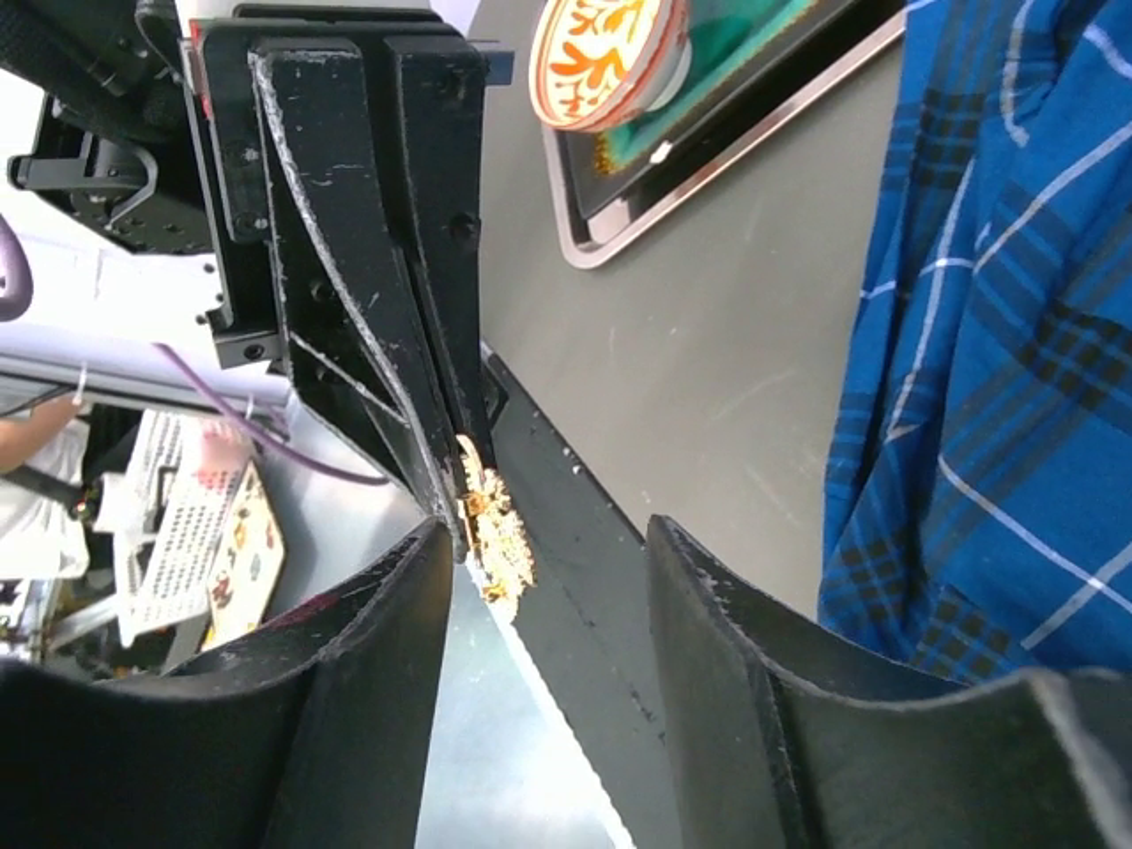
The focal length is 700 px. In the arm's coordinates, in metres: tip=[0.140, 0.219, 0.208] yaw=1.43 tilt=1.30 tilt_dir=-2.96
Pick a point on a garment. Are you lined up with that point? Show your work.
Garment: at (980, 469)
Where the gripper would land if lowered straight down: (907, 571)
Offset right in the image ≈ 0.036 m
Offset up in the image ≈ 0.031 m
Image right, in the arm's axes = (cos(yaw), sin(yaw)) = (cos(1.43), sin(1.43)) = (0.140, 0.990)
Image up, in the arm's axes = (-sin(yaw), cos(yaw)) = (-0.990, 0.140)
Move = offset right × image right + offset up × image up = 0.036 × (0.140, 0.990) + 0.031 × (-0.990, 0.140) = (-0.026, 0.040) m
Goal = tip + move = (0.140, 0.219) + (-0.026, 0.040) = (0.114, 0.259) m
Length of the move = √((-0.026)² + 0.040²) = 0.048 m
Lined up (within 0.02 m)? 0.048 ≥ 0.02, so no
